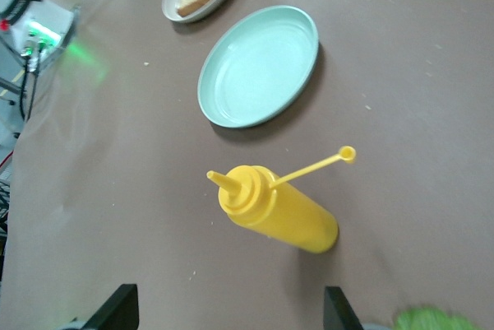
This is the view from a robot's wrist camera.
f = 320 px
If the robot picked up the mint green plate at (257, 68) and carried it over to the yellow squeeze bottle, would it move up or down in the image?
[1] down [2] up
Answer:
1
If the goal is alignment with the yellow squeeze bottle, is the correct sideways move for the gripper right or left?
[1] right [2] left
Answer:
1
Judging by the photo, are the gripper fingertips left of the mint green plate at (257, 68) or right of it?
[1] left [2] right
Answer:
1
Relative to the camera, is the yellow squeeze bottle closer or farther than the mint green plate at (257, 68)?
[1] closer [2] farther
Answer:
1
